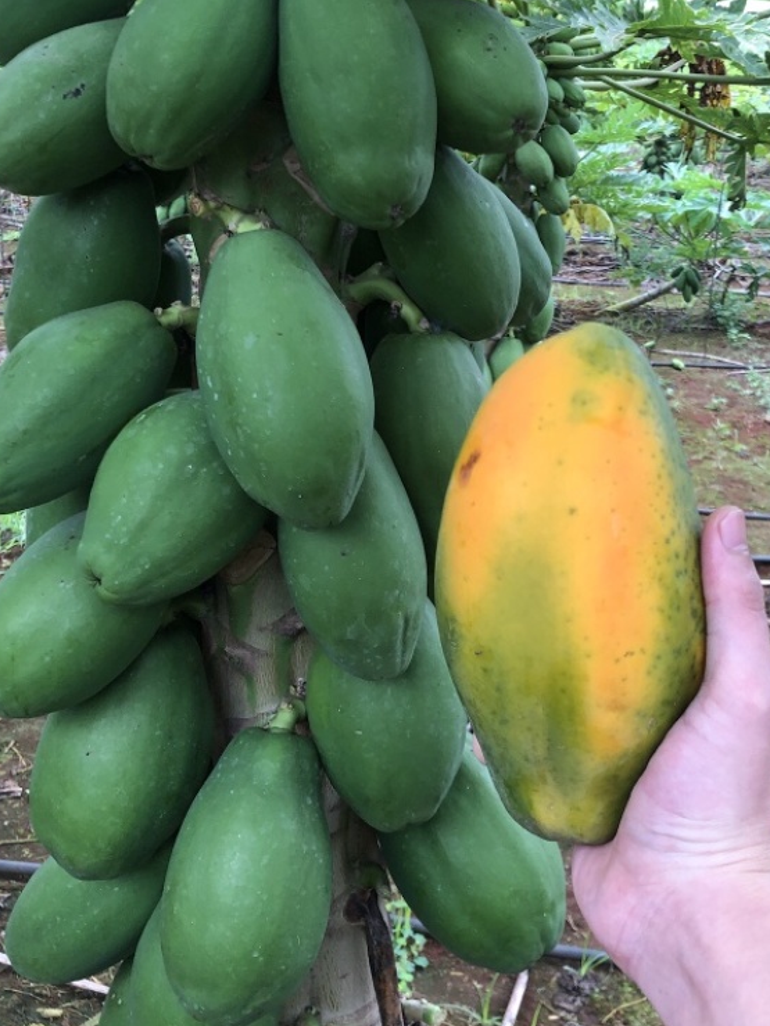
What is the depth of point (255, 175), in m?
1.103
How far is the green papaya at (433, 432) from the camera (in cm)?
113.4
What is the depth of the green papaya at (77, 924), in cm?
124.6
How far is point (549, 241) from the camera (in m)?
3.591
